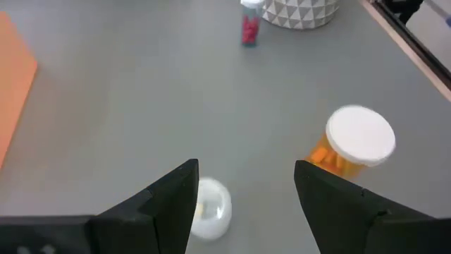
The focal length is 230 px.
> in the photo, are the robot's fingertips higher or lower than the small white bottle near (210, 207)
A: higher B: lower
A
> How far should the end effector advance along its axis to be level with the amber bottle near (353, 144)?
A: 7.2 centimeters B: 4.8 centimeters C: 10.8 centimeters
B
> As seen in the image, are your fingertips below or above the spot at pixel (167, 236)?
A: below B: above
B
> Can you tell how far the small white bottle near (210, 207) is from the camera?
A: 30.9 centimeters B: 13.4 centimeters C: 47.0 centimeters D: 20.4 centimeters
B
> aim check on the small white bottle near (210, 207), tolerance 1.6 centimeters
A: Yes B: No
B
